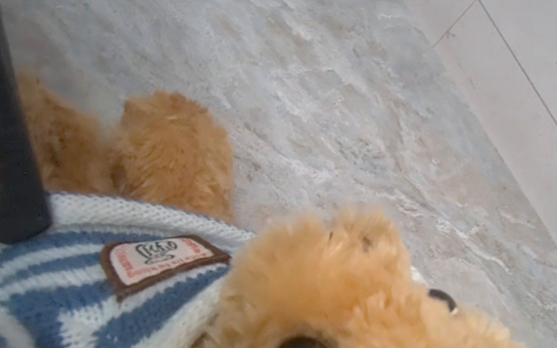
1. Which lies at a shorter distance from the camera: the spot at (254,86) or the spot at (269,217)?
the spot at (269,217)
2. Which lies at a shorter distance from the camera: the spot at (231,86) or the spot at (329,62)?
the spot at (231,86)
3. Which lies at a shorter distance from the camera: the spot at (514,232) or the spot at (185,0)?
the spot at (185,0)
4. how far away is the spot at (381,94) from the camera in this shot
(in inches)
19.4 in
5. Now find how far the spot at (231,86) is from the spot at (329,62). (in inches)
5.3 in
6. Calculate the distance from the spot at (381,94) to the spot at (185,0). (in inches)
8.3 in
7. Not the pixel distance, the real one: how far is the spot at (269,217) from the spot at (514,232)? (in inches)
13.7 in
